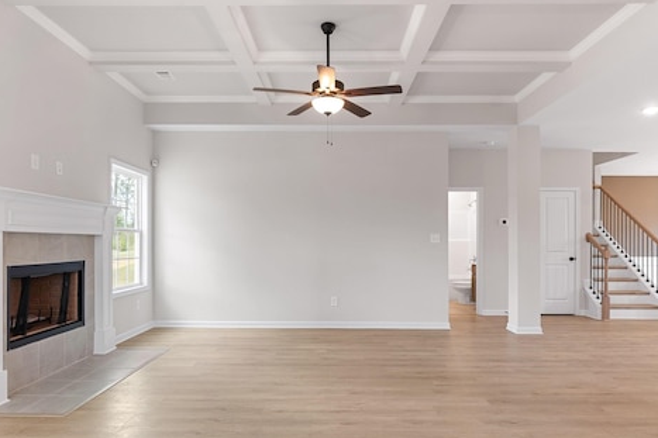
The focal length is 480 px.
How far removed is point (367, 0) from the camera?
355 cm

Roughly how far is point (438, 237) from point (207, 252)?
3.22 meters

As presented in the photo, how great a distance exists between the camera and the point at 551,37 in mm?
4320

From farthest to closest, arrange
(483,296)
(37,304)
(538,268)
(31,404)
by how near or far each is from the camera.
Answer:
(483,296)
(538,268)
(37,304)
(31,404)

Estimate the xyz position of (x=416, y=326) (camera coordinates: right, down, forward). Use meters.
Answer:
(1.21, 1.49, 6.58)

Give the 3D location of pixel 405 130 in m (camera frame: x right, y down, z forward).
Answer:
(1.03, -1.20, 6.56)

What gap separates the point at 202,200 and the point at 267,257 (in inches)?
47.2

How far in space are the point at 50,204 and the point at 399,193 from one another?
13.9 feet

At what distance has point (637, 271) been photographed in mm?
7893

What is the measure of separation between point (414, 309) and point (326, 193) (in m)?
2.03

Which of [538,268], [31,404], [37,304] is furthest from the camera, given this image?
[538,268]

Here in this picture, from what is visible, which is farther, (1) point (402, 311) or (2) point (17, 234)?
(1) point (402, 311)

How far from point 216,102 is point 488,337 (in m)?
4.60

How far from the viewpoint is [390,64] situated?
15.8 feet

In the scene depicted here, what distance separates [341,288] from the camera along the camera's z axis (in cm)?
666

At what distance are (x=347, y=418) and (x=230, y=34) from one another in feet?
10.5

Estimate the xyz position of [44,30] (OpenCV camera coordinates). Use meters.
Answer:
(-2.43, -1.61, 4.18)

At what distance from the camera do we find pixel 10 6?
3755mm

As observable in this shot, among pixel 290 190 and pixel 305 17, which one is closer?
pixel 305 17

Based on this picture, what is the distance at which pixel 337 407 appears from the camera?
11.2 ft

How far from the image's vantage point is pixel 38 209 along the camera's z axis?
391 centimetres

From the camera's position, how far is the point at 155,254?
6695 mm
